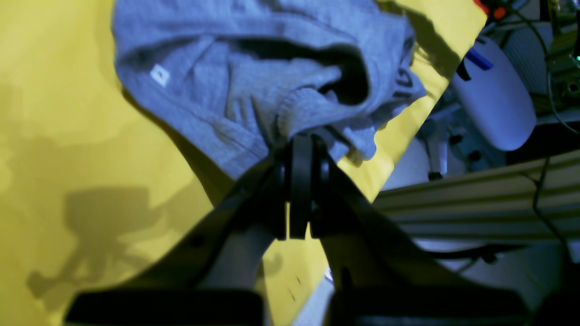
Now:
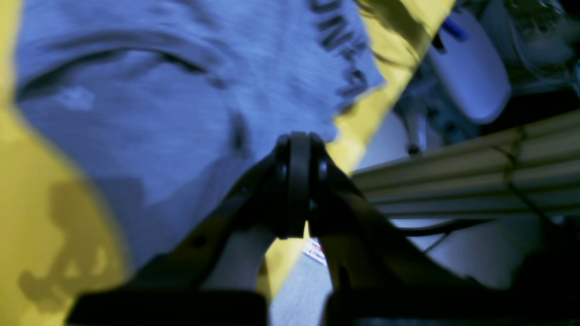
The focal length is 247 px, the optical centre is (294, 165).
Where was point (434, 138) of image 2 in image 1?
[457, 165]
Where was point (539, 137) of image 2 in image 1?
[564, 166]
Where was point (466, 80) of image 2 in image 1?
[491, 108]
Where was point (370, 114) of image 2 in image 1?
[399, 136]
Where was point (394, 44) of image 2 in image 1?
[423, 73]
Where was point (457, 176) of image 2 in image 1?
[483, 199]
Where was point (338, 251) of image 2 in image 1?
on the gripper
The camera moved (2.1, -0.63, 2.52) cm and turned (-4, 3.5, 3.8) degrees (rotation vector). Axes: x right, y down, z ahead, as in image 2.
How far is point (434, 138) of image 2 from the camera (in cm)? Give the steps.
Match in image 1: (457, 165)
Lens distortion: small
Corrected for the turn = (457, 165) rotated by (4, -3.5, -3.8) degrees = (436, 138)
Shift in x = 436 − 434 = 2 px, too small to triangulate
Depth by eye ≈ 155.7 cm
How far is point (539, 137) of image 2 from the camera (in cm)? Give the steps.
Match in image 1: (564, 166)
Lens distortion: small
Corrected for the turn = (564, 166) rotated by (4, -3.5, -3.8) degrees = (533, 133)
Shift in x = 533 − 539 = -6 px, too small to triangulate
Depth by eye ≈ 19.9 cm
